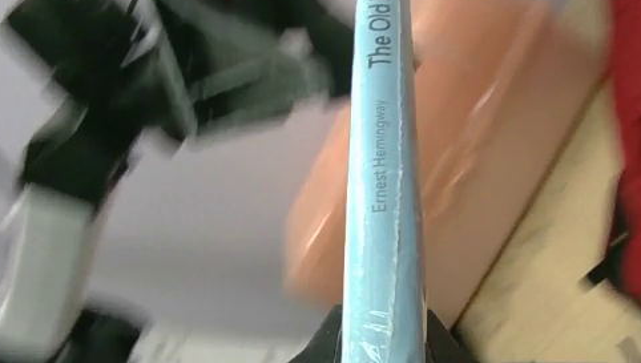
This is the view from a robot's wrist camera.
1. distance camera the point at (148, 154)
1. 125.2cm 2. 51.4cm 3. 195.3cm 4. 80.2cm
4.
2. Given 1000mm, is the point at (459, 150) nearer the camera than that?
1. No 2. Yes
2.
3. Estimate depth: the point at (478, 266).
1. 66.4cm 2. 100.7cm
1.
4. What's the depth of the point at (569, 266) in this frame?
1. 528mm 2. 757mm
1.
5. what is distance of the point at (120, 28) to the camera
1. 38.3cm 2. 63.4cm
1.
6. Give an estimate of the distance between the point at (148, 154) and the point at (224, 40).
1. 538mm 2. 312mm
1.
